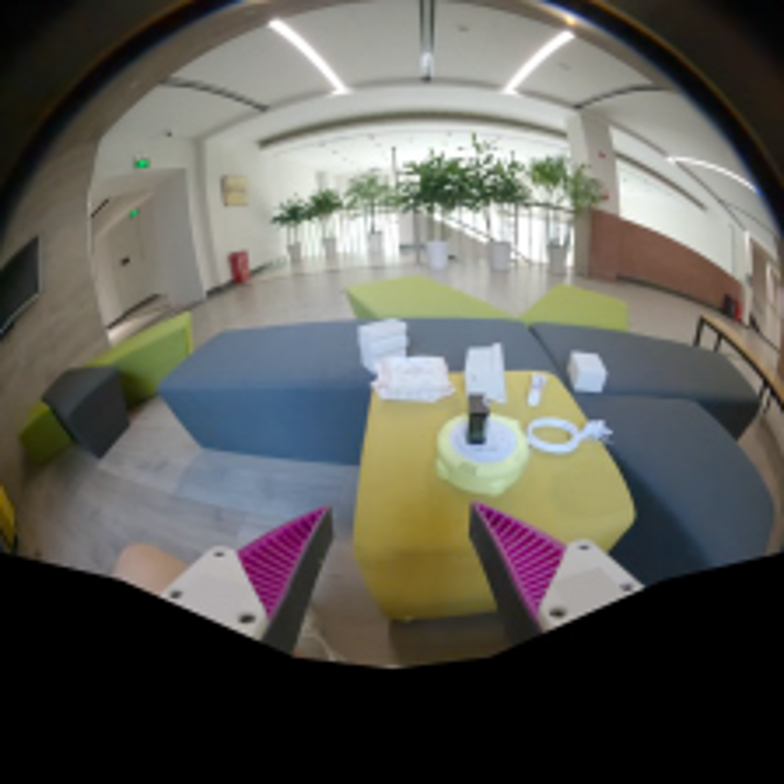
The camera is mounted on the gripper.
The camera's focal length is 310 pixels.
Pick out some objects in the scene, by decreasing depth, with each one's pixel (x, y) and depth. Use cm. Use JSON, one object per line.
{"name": "potted green plant", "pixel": [288, 215], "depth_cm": 541.0}
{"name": "potted green plant", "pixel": [323, 204], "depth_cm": 527.3}
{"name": "potted green plant", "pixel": [369, 194], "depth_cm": 509.4}
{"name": "red fire extinguisher box", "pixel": [239, 260], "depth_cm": 443.6}
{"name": "potted green plant", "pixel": [439, 183], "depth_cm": 329.3}
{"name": "potted green plant", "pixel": [495, 183], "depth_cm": 321.4}
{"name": "potted green plant", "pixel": [561, 190], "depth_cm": 318.7}
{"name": "green bench", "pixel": [411, 295], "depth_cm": 139.0}
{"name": "dark blue bench", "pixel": [302, 393], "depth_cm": 79.3}
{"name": "white box", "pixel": [586, 369], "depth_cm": 63.7}
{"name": "white tissue pack", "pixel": [414, 379], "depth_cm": 58.5}
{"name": "small black device", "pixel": [477, 407], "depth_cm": 38.6}

